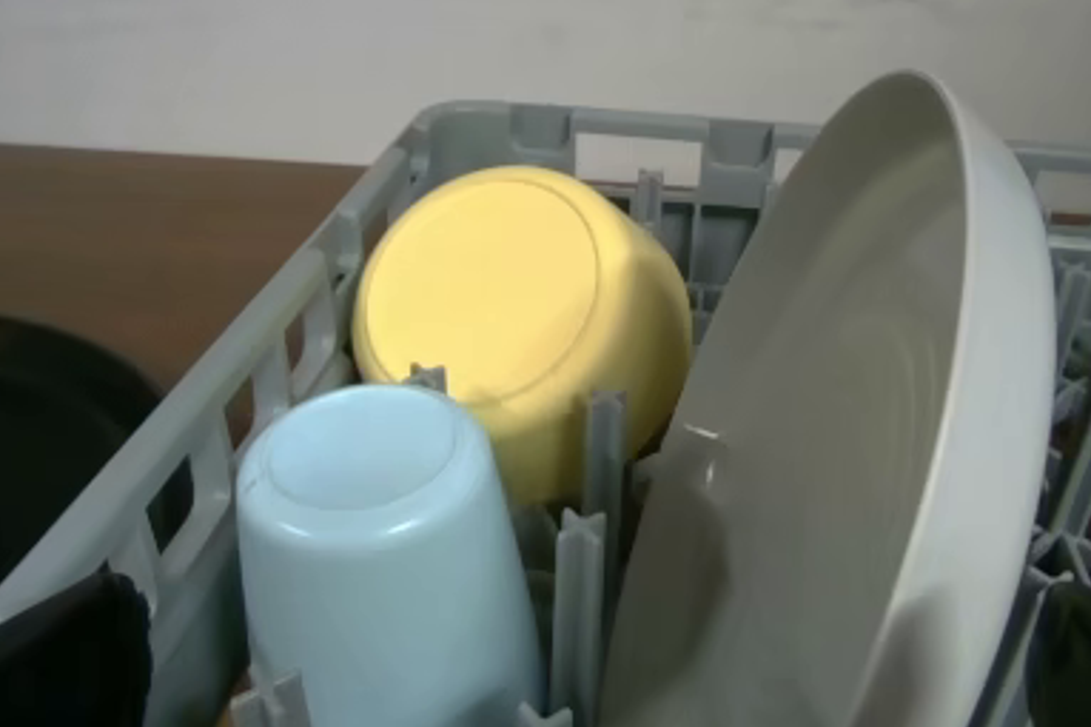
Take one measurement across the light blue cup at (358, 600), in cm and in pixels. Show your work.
Real size ≈ 6.0 cm
Edge pixels: (250, 618), (523, 575)
Size in the image = √((523 − 250)² + (618 − 575)²) = 276 px
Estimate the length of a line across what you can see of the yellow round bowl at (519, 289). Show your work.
Real size ≈ 11.1 cm
Edge pixels: (403, 217), (653, 428)
Size in the image = √((653 − 403)² + (428 − 217)²) = 327 px
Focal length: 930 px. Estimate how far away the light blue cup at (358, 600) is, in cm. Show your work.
Distance = focal length × real size ÷ size in the image = 930 × 6.0 ÷ 276 = 20.2 cm
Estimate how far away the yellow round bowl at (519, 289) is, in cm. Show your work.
Distance = focal length × real size ÷ size in the image = 930 × 11.1 ÷ 327 = 31.6 cm
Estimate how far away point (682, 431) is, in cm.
29.5
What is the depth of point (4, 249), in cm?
52.0
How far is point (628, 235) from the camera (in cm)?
31.1
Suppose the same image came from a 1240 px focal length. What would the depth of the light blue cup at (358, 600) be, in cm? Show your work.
Distance = focal length × real size ÷ size in the image = 1240 × 6.0 ÷ 276 = 27.0 cm
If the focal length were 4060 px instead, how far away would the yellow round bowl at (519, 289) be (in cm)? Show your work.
Distance = focal length × real size ÷ size in the image = 4060 × 11.1 ÷ 327 = 137.8 cm
